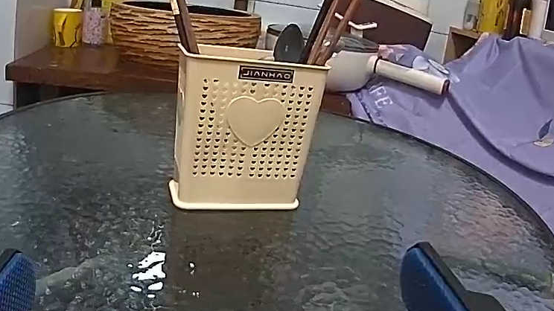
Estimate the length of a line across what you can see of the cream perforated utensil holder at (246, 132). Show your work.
True size ≈ 13.7 cm
Edge pixels: (176, 125), (312, 135)
Apparent size = √((312 - 176)² + (135 - 125)²) = 136 px
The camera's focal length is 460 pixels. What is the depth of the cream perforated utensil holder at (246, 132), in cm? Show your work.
Distance = focal length · true size / apparent size = 460 · 13.7 / 136 = 46.3 cm
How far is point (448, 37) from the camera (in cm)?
145.0
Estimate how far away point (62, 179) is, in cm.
47.5
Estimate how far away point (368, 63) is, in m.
1.014
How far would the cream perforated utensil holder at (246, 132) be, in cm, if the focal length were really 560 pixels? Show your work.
Distance = focal length · true size / apparent size = 560 · 13.7 / 136 = 56.4 cm
